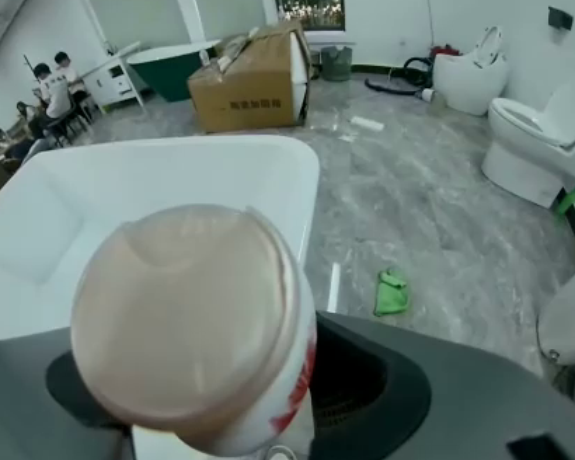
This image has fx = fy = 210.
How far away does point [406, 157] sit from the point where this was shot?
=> 1.22 m
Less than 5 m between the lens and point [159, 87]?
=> yes
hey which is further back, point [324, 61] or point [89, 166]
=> point [324, 61]
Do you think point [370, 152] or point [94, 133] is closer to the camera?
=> point [370, 152]
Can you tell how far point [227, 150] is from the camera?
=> 0.44 m
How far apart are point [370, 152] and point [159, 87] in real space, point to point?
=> 2.42 m
